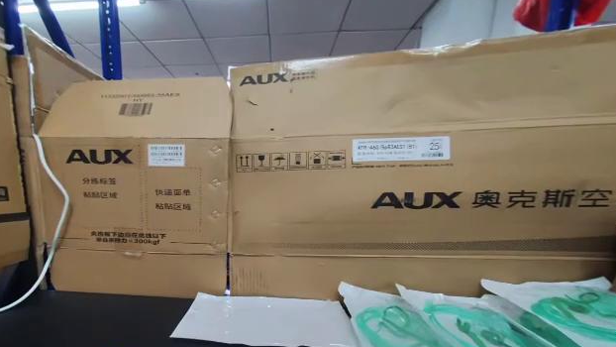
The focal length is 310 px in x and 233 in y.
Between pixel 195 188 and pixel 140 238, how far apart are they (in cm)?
16.4

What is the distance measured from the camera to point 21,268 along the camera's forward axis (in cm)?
46.5

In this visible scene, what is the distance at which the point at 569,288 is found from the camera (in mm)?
530

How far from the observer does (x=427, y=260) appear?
547mm

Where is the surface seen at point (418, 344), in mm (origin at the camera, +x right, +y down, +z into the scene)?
(146, 295, 399)

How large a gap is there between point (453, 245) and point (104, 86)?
734 mm

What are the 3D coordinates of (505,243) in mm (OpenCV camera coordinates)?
(308, 154, 556)

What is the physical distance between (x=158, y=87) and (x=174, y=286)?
489 millimetres

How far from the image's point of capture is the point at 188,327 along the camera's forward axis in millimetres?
363

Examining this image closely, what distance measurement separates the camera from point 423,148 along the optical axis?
0.55m

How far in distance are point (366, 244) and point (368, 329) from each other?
0.18 meters

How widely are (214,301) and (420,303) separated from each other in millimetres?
333

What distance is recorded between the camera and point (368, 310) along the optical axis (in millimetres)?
468

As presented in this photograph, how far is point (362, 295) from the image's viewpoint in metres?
0.51

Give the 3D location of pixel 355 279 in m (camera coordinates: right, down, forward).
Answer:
(0.082, 0.244, 0.536)

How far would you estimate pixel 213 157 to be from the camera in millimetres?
524

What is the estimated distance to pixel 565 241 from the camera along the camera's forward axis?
564 millimetres

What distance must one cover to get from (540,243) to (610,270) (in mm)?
125
